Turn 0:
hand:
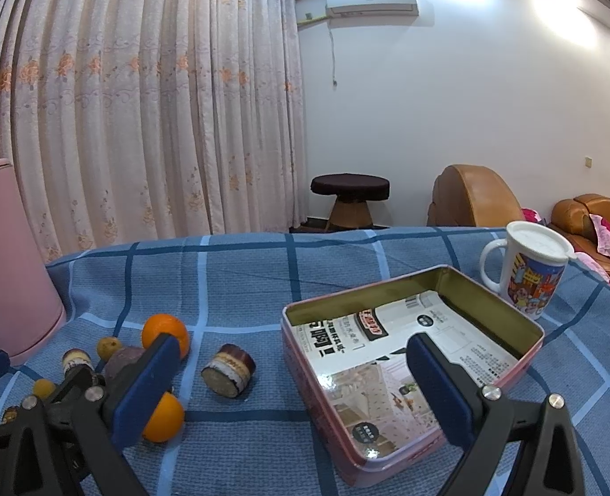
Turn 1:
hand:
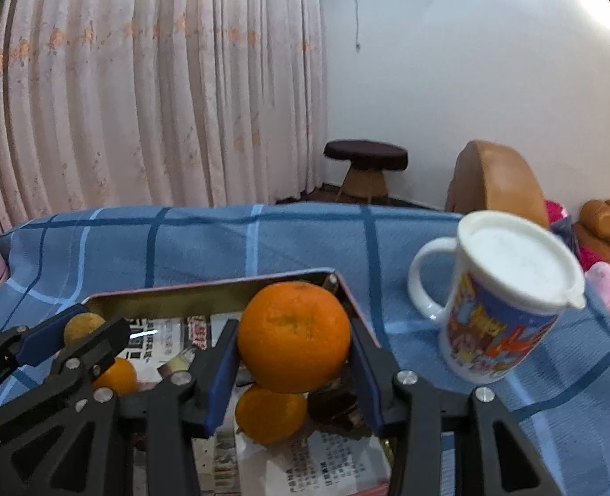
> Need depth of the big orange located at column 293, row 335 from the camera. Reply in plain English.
Looks like 0.09 metres.
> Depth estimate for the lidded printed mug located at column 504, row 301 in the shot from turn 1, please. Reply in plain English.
About 0.11 metres from the camera.
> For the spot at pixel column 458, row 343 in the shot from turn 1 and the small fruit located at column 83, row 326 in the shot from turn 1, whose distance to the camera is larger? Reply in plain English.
I think the spot at pixel column 458, row 343 in the shot from turn 1.
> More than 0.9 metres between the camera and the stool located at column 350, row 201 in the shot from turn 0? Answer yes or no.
Yes
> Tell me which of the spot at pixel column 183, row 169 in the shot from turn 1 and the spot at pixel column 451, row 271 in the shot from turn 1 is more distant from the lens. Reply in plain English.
Looks like the spot at pixel column 183, row 169 in the shot from turn 1.
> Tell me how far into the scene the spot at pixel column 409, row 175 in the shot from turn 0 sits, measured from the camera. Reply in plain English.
The spot at pixel column 409, row 175 in the shot from turn 0 sits about 2.27 metres away.
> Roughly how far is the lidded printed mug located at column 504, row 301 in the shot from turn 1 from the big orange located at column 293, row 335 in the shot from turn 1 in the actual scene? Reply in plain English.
About 0.11 metres, straight-line.
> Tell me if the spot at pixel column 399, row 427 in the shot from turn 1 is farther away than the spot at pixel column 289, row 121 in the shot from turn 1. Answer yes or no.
No
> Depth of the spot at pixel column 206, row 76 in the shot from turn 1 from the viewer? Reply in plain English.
1.13 metres or so.
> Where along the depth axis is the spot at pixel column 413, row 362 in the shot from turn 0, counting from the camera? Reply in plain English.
That's 0.10 metres.
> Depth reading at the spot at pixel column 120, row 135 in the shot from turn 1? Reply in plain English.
Roughly 0.90 metres.
